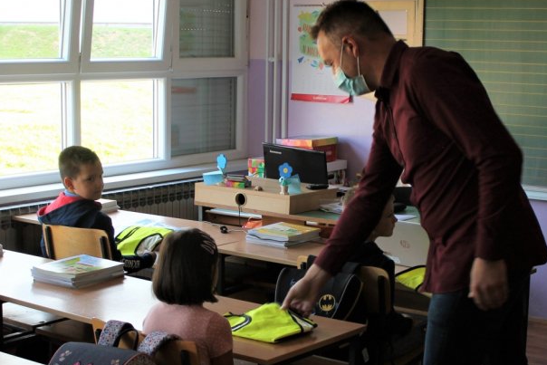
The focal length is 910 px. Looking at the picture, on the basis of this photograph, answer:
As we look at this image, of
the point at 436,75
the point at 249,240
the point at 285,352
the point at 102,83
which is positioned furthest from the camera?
the point at 102,83

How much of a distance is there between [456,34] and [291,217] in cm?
179

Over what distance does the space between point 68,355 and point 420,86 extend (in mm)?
1219

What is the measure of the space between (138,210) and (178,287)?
3.21 metres

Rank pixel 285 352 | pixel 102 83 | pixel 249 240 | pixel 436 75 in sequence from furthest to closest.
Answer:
pixel 102 83
pixel 249 240
pixel 285 352
pixel 436 75

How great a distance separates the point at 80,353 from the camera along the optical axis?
2526mm

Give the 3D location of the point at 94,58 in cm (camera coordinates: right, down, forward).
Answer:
(-117, -81, 596)

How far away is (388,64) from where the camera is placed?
2386mm

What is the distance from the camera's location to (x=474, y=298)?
2.20 m

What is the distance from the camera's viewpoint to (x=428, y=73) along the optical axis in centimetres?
224

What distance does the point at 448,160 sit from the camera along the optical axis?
7.48 feet

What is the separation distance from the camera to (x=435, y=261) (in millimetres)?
2382

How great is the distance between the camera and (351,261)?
12.0ft

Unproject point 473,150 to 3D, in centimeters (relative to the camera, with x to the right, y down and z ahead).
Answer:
(46, -7, 214)

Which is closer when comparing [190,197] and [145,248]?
[145,248]

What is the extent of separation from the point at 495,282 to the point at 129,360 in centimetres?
98

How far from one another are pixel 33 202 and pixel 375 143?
3273mm

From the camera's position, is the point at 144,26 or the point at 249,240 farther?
the point at 144,26

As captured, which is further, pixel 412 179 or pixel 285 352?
pixel 285 352

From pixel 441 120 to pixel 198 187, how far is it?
3.17 m

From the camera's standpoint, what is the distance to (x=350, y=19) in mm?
2457

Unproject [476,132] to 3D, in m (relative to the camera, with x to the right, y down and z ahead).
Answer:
(0.47, -0.12, 2.13)

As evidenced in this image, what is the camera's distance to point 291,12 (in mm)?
6686
